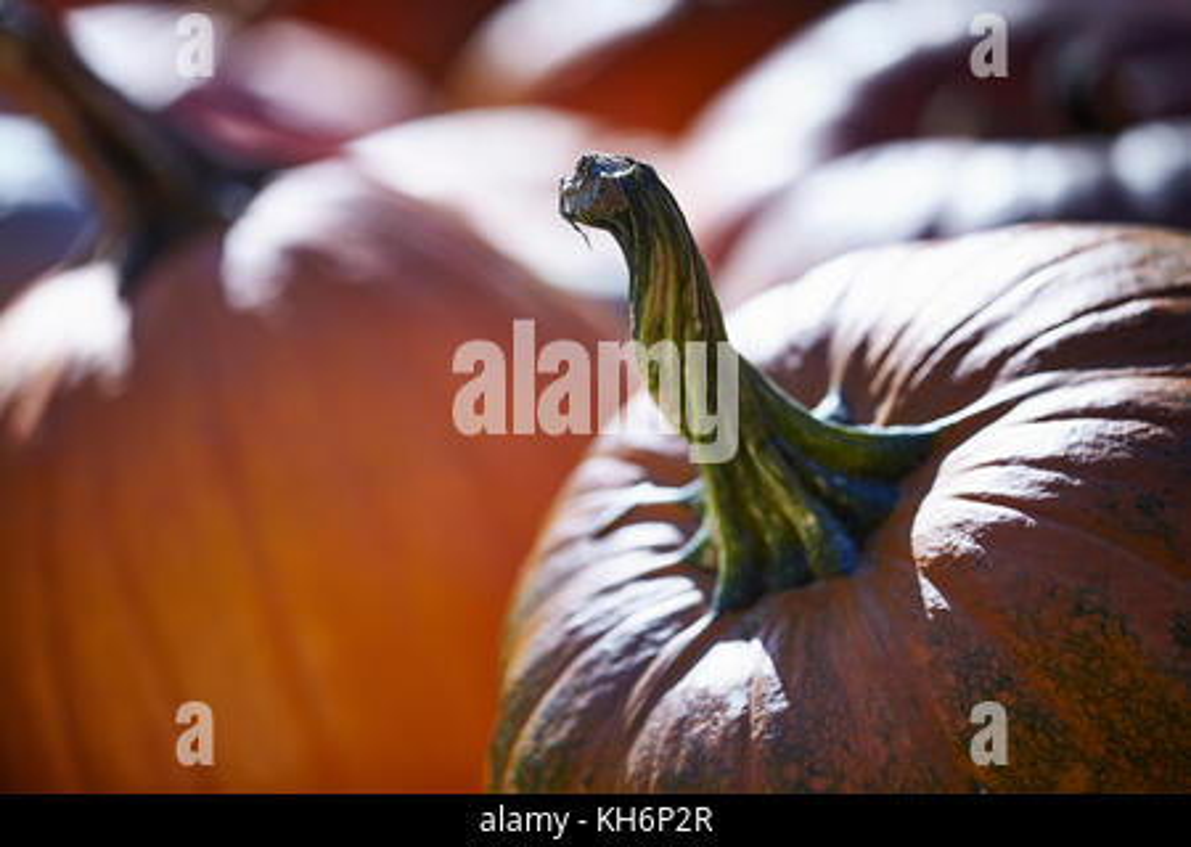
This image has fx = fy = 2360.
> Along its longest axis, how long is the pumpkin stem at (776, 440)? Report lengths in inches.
Roughly 4.7 in
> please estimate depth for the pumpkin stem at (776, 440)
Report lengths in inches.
Roughly 22.9 in
